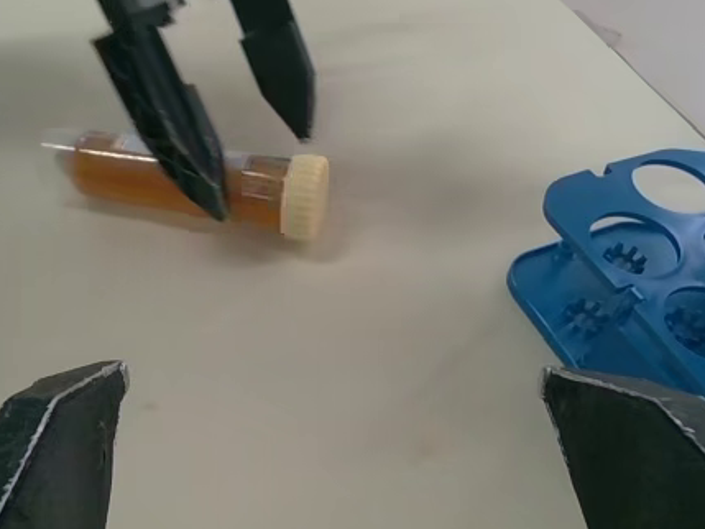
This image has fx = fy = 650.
Prompt: Answer this for the image: point (x=605, y=513) closer to the camera than point (x=505, y=252)? Return a boolean.
Response: true

Prompt: What's the camera depth reading for point (x=607, y=472)?
Response: The camera depth at point (x=607, y=472) is 8.5 cm.

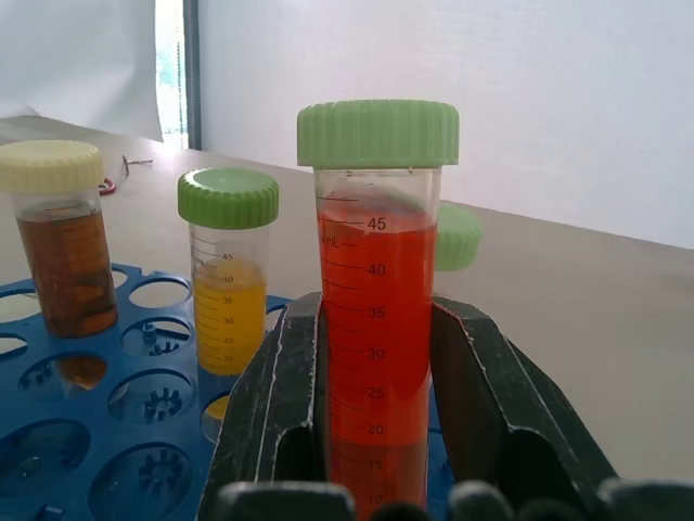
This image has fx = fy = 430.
Prompt: Answer this for the image: point (x=52, y=418) closer to the camera than point (x=431, y=304)? Return a boolean.
Response: false

Prompt: What's the camera depth reading for point (x=58, y=155)?
Response: The camera depth at point (x=58, y=155) is 15.3 cm.

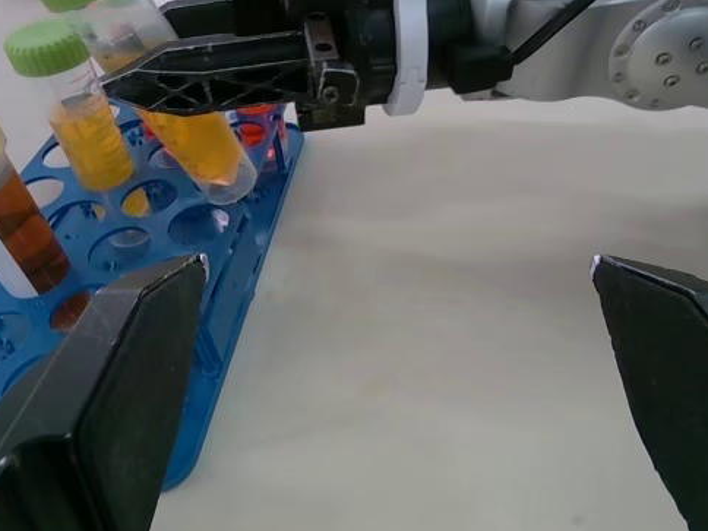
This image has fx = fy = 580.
Prompt: Answer this for the image: point (x=84, y=201) closer to the camera than point (x=38, y=43)? Return a boolean.
Response: false

Prompt: What's the camera depth reading for point (x=517, y=299)?
Response: The camera depth at point (x=517, y=299) is 27.2 cm.

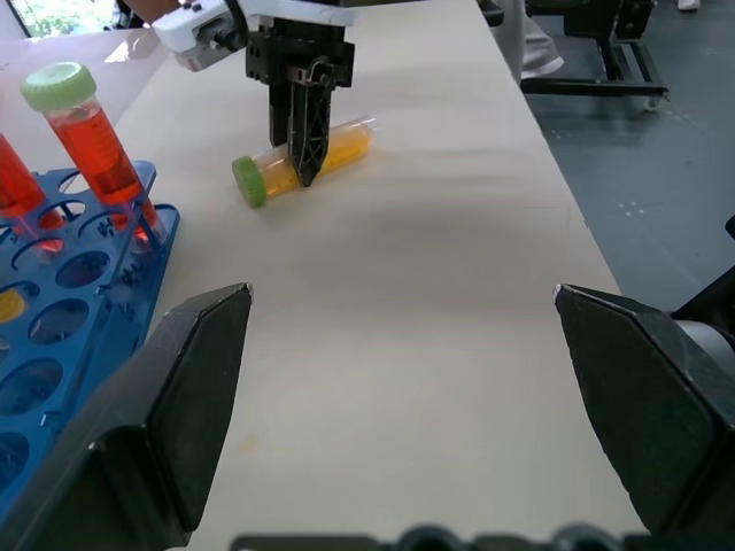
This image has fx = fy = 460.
Prompt: Answer this for the image: point (x=670, y=502) closer to the camera than point (x=316, y=371)? Return a boolean.
Response: true

Prompt: What's the camera depth reading for point (x=455, y=195)?
Response: The camera depth at point (x=455, y=195) is 32.7 cm.

